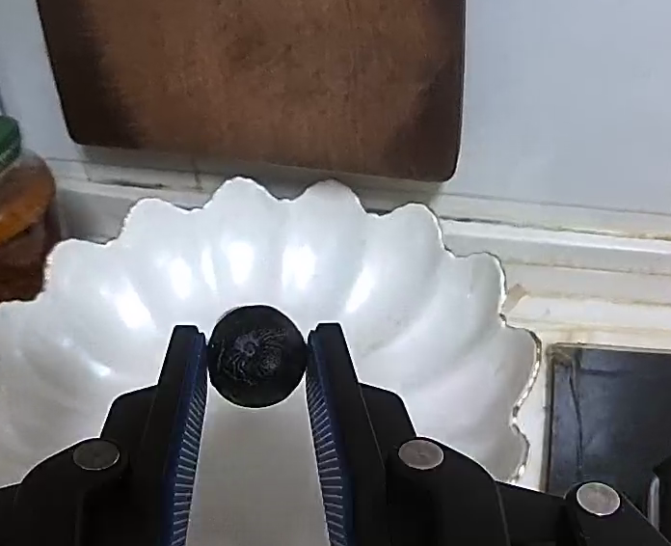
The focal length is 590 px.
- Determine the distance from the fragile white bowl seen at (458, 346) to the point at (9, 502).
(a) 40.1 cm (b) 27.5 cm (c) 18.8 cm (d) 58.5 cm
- b
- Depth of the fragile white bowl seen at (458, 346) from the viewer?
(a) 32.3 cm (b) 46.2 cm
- a
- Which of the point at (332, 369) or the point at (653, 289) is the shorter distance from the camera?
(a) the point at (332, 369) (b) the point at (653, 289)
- a
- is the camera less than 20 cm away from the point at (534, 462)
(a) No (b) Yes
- a
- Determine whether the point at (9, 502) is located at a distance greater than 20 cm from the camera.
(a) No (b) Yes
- a
